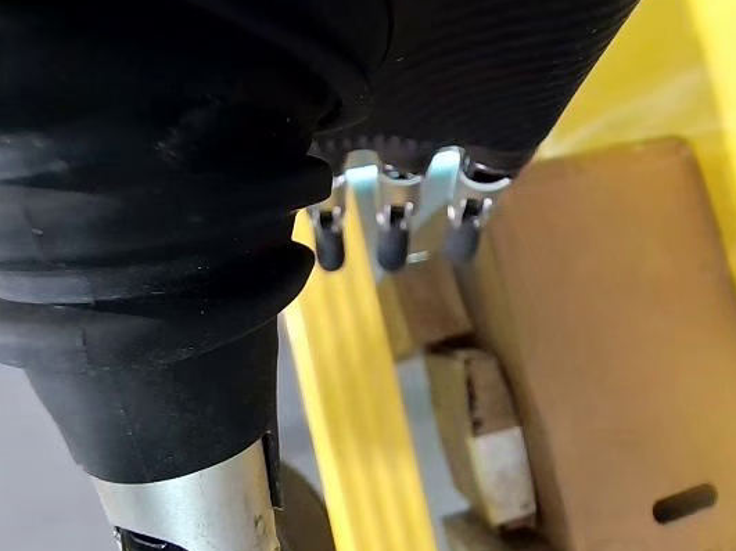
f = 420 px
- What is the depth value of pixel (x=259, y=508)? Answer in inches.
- Around 3.7 inches.
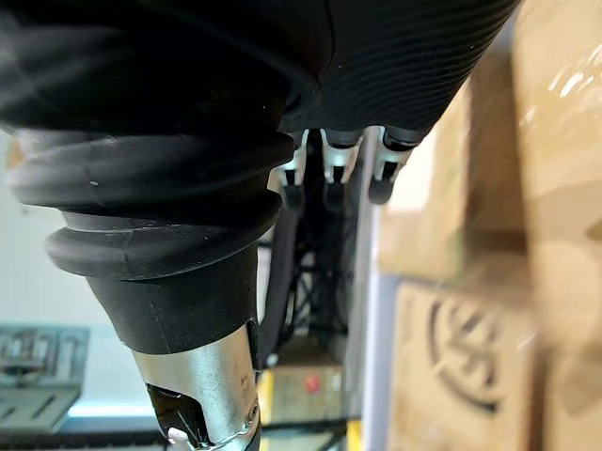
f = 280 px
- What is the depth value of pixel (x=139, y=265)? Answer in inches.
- Around 2.3 inches.
